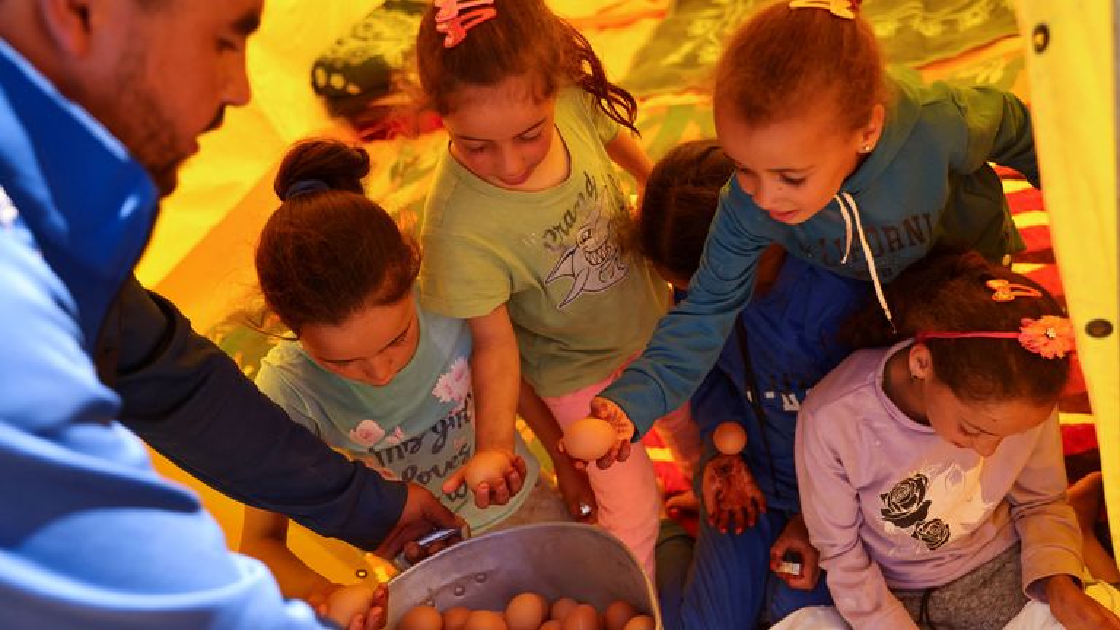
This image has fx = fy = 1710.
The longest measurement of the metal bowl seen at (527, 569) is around 25 centimetres.
